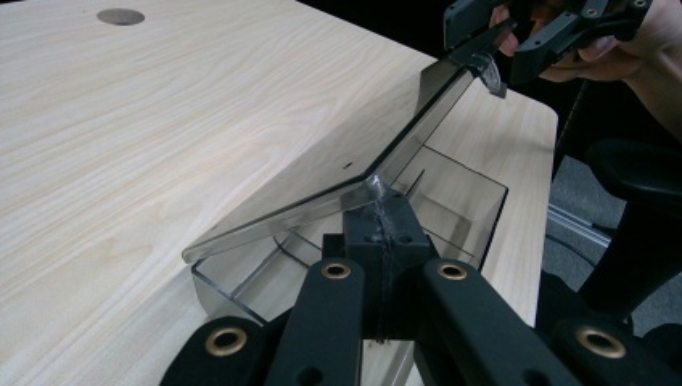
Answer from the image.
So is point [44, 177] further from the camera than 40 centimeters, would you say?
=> no
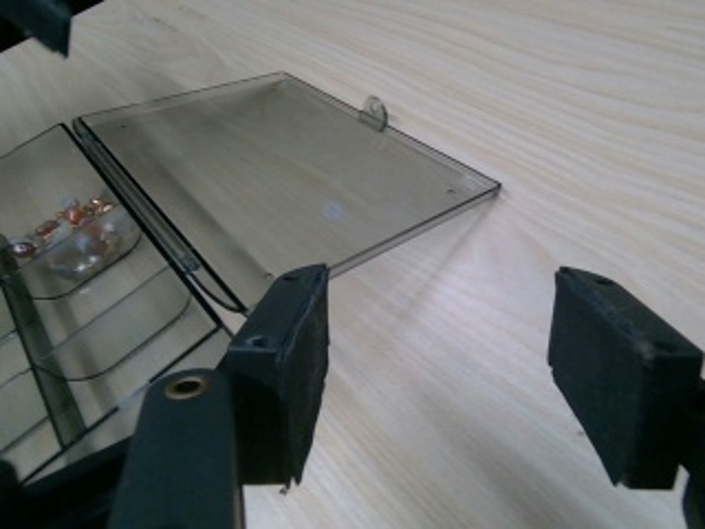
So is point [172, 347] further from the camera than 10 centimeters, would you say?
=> yes
